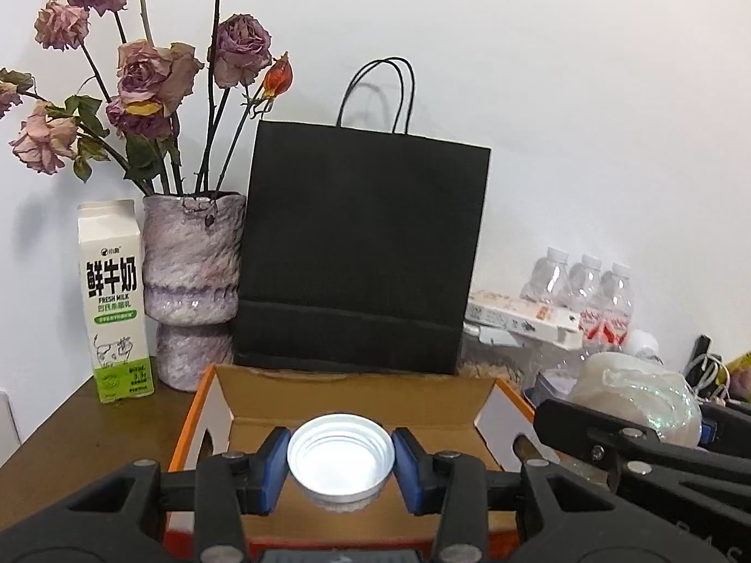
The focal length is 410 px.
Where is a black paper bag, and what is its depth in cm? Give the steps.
Position in the image: (361, 240)
Edges: (243, 240), (472, 265)
Size in the image = sqrt((472 - 243)^2 + (265 - 240)^2) = 230 px
Actual size: about 24.7 cm
Depth = focal length * actual size / size in the image = 410 * 24.7 / 230 = 44.0 cm
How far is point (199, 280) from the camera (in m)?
0.42
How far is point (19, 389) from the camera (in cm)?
63.2
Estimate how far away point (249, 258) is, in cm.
42.9
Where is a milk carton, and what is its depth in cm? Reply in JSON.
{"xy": [109, 238], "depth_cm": 37.6}
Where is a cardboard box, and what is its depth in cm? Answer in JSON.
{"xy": [239, 403], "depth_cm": 42.8}
